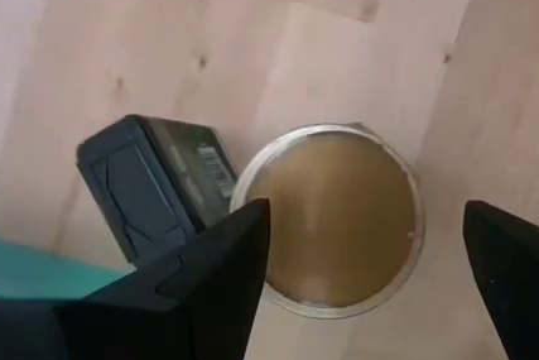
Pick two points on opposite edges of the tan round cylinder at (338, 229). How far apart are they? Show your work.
Actual span ≈ 5.0 cm
Edges: (315, 135), (356, 302)
Span in the image = sqrt((356 - 315)^2 + (302 - 135)^2) = 172 px
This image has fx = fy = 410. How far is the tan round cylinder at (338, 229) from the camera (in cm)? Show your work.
Depth = focal length * actual span / span in the image = 410 * 5.0 / 172 = 11.9 cm
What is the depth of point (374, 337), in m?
0.227
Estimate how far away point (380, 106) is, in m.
0.226
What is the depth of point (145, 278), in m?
0.065
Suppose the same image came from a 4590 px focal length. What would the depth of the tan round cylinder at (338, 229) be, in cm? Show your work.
Depth = focal length * actual span / span in the image = 4590 * 5.0 / 172 = 133.4 cm
